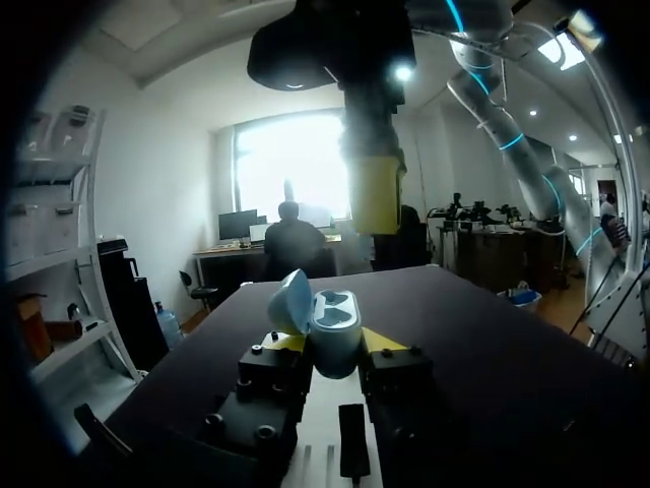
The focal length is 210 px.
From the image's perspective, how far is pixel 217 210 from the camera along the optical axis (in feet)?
9.230

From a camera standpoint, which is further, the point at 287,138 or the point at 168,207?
the point at 287,138

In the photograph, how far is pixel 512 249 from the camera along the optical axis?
4.135 ft

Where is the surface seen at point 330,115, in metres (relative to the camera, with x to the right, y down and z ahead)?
(-0.059, -1.903, 2.630)

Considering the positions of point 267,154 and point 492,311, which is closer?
point 492,311

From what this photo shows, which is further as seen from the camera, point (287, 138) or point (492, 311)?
point (287, 138)

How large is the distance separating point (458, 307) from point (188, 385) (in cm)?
49.0

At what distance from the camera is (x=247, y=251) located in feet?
6.745

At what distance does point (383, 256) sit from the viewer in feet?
5.535

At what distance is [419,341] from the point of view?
28.9 cm

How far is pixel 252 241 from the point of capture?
2.317m

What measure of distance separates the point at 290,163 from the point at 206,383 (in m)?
2.919

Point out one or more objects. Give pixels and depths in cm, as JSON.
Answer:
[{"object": "open blue case", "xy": [335, 317], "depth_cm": 10.3}]

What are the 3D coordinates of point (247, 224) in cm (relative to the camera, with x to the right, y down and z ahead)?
(-110.3, -31.1, 253.4)

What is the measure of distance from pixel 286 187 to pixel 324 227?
2.641 feet

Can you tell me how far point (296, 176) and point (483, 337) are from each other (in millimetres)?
2874

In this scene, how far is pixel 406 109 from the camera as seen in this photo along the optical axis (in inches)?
100.58

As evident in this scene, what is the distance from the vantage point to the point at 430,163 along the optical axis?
266.2 centimetres
